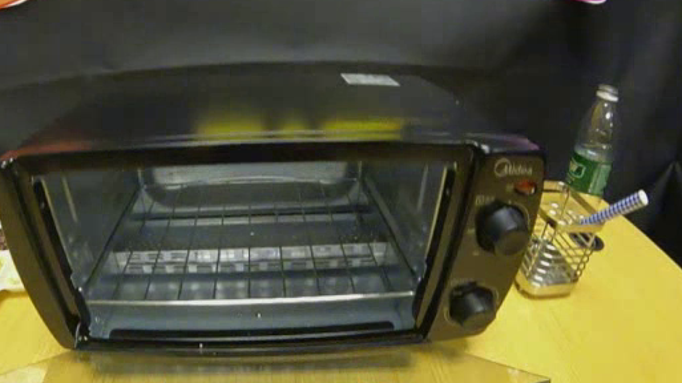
### what is distance of the spot at (333, 367) to the camera
Report lengths in cm.
about 28.3 centimeters

### Which one's nearer, the spot at (138, 7) or the spot at (204, 164)?
the spot at (204, 164)

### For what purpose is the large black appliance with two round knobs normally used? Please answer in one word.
Cooking

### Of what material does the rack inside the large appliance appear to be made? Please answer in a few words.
Metal wire

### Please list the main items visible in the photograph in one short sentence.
A black toaster oven, a small basket, a bottle with a green label and a blue-and-white patterned stick-like object are visible on a yellow table.

### Who's closer to the camera, the green-labelled bottle at (590, 150) or the spot at (501, 351)?
the spot at (501, 351)

